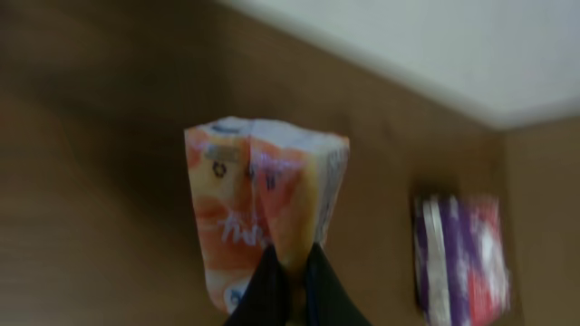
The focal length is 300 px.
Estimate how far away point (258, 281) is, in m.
0.070
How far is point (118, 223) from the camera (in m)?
0.173
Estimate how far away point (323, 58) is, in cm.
29.8
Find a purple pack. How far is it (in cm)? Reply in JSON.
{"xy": [459, 266], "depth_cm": 30.1}
